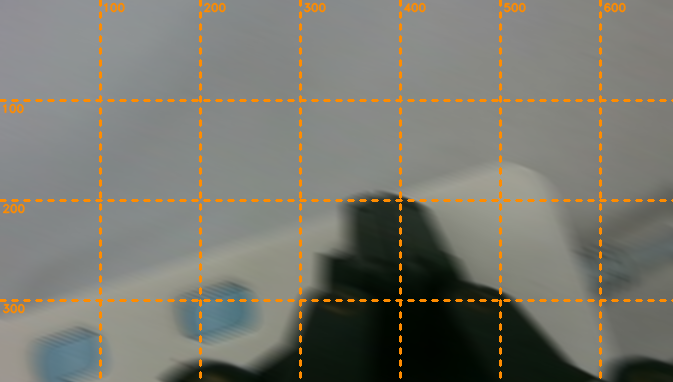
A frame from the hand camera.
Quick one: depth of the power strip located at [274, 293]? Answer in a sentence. The depth is 115 millimetres.
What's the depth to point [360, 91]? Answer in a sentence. It's about 153 millimetres away.
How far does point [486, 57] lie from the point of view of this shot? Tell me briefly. Looks like 151 millimetres.
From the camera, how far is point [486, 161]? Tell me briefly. Close to 144 millimetres.
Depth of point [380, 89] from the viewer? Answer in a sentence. Point [380, 89] sits about 152 millimetres away.
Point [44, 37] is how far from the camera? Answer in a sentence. It's roughly 168 millimetres from the lens.
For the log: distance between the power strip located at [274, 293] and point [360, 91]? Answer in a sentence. It's about 77 millimetres.
